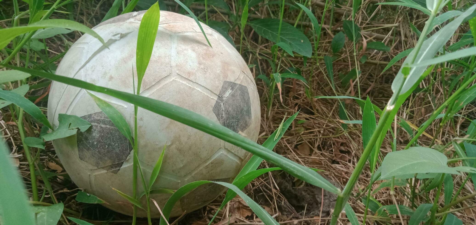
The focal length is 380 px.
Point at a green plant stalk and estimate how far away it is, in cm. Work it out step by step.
Pixel: (376, 135)
Opposite edges: (332, 224), (439, 2)
Size in the image = sqrt((439 - 332)^2 + (224 - 2)^2) = 246 px
Actual size: about 18.3 cm
Depth = focal length * actual size / size in the image = 380 * 18.3 / 246 = 28.3 cm
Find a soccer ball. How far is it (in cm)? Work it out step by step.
Pixel: (162, 82)
Opposite edges: (55, 126), (256, 94)
Size in the image = sqrt((256 - 55)^2 + (126 - 94)^2) = 204 px
Actual size: about 21.9 cm
Depth = focal length * actual size / size in the image = 380 * 21.9 / 204 = 40.8 cm
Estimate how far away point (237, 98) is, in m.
0.43
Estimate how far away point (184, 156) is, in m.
0.40
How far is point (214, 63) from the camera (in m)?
0.42
